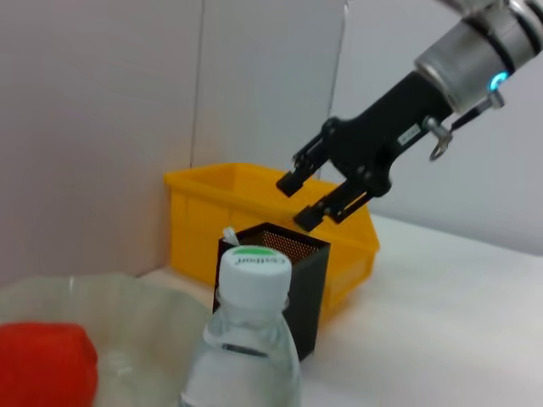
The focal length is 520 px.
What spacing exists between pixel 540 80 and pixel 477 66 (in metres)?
0.539

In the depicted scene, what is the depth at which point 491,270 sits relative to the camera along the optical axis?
73.1cm

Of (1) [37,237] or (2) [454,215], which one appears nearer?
(1) [37,237]

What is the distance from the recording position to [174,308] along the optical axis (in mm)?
442

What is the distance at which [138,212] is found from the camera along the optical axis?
56.2 centimetres

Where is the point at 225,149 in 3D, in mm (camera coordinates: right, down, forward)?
(-53, -74, 676)

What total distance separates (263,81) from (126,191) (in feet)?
0.906

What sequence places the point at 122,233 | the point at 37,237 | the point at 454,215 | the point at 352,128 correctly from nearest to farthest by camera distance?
the point at 352,128, the point at 37,237, the point at 122,233, the point at 454,215

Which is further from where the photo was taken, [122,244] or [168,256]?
[168,256]

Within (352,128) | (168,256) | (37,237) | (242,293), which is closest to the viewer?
(242,293)

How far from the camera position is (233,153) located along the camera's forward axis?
27.42 inches

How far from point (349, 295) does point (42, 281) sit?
33.5 cm

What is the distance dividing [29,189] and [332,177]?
2.068ft

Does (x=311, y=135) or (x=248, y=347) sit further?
(x=311, y=135)

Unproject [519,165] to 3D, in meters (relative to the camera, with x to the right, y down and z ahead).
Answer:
(0.406, -0.064, 0.835)

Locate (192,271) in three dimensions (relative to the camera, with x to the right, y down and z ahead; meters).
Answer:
(-0.085, 0.077, 0.599)

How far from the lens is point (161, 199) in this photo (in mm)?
589

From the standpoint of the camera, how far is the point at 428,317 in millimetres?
578

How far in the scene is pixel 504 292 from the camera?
66.7 cm

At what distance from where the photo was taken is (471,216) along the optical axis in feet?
2.900

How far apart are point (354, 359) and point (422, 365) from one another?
0.210 feet

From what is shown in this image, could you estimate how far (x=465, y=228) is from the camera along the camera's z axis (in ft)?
2.931

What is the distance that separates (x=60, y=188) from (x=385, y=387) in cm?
33.3
